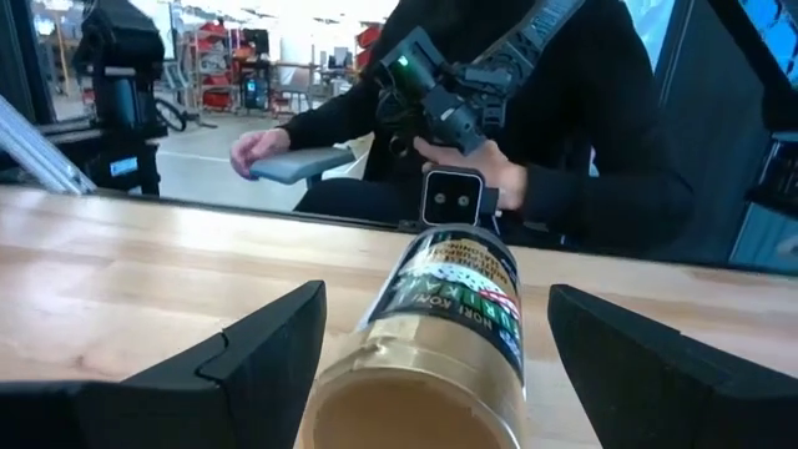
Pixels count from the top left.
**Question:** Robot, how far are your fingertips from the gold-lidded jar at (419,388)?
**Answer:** roughly 24 millimeters

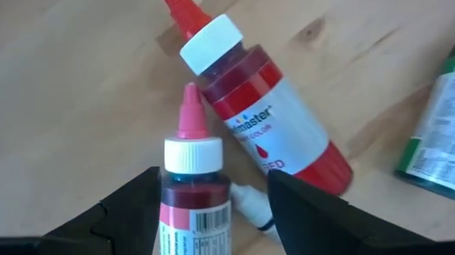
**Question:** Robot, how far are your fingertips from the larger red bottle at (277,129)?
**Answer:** roughly 35 millimeters

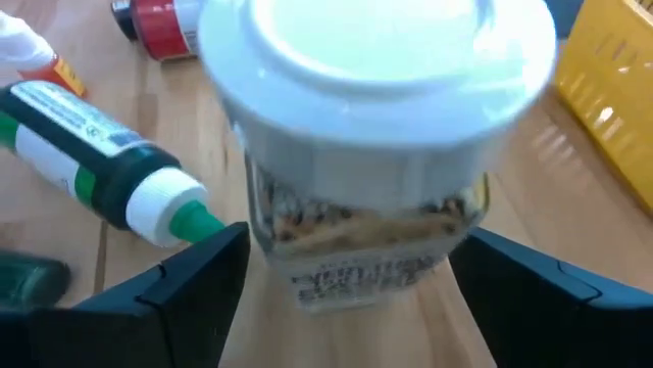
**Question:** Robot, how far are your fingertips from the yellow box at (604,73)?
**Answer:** roughly 131 millimeters

